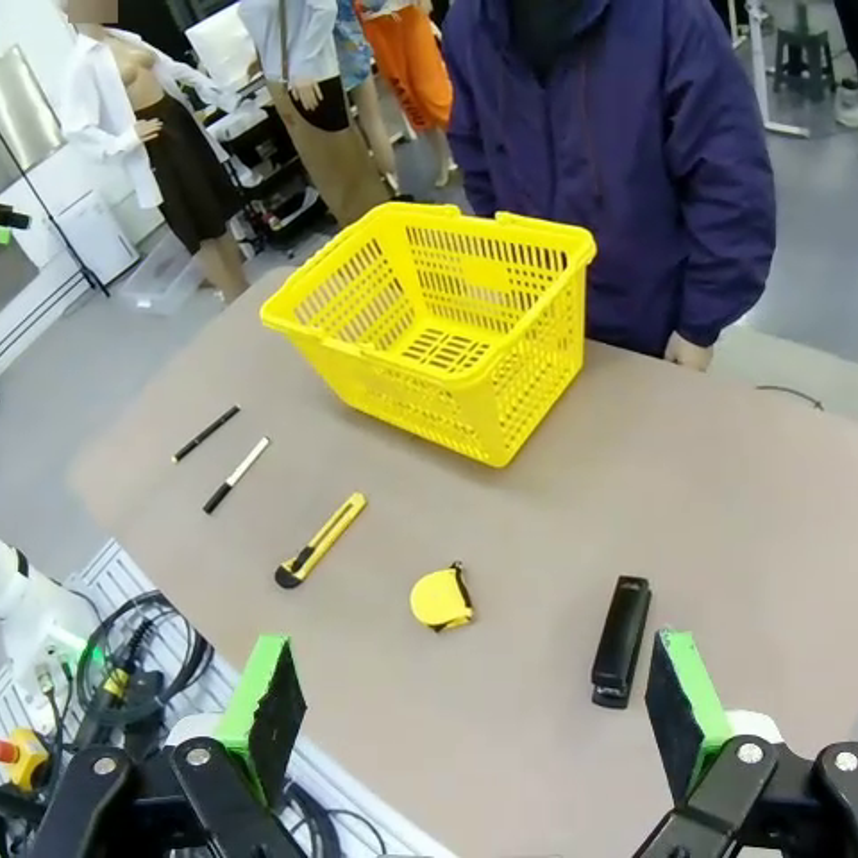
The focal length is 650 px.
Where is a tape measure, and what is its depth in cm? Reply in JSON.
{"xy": [444, 597], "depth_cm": 63.6}
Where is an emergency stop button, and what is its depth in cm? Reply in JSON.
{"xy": [15, 753], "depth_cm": 73.5}
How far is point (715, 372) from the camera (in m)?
1.938
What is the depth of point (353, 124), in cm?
207.1
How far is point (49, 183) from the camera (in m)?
3.294
